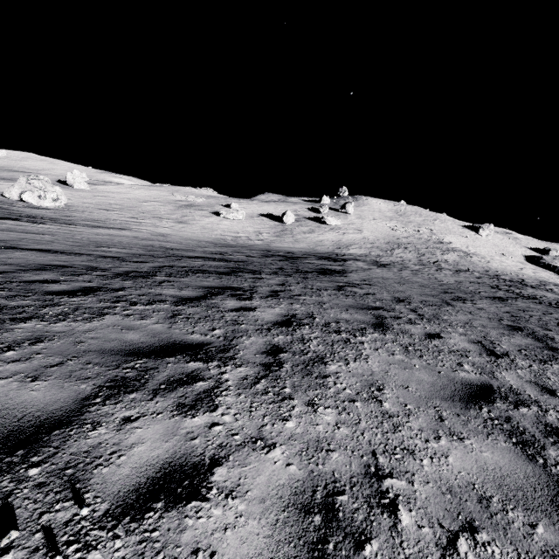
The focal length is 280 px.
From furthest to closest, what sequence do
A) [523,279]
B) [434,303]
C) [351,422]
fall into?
[523,279]
[434,303]
[351,422]

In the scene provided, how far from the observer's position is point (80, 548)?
4.70ft

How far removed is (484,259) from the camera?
37.9 metres

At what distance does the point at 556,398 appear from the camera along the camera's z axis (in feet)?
13.0

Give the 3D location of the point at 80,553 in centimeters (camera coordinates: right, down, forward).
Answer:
(-101, 139, 141)

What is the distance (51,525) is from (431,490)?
2466 mm

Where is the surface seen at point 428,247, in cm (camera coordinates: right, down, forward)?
(2183, -467, 4097)

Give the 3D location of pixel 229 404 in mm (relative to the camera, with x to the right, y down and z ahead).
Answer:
(-488, 1218, 2717)

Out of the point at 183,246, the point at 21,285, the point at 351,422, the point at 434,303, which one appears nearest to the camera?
the point at 351,422

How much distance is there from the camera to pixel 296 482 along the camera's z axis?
2002mm

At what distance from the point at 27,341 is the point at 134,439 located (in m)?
2.20

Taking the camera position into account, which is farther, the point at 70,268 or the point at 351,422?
the point at 70,268

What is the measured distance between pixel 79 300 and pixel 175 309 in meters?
1.63

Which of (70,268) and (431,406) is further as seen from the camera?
(70,268)

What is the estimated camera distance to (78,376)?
108 inches

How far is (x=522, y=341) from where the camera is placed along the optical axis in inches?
265

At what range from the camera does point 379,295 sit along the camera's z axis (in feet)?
32.8

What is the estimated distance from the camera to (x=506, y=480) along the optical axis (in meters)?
2.32

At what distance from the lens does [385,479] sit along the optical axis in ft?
7.06

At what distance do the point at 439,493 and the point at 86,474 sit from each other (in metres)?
2.50

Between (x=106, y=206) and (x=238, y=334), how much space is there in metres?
37.9

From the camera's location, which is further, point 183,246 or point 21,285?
point 183,246

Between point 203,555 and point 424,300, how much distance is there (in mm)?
10724
